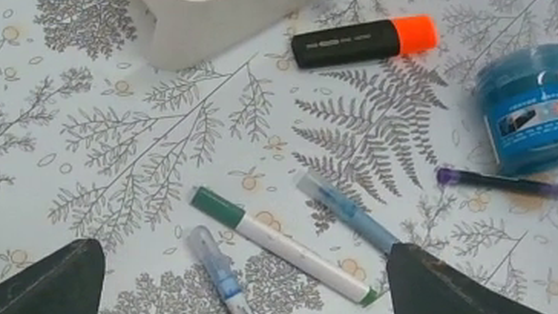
Prompt: Going to the orange cap at (417, 31) and then back again, does the gripper move rightward first, in the camera's view?
Response: yes

Prompt: Would a small pan to the right move the orange cap at (417, 31) closer to the edge of the picture?
Response: no

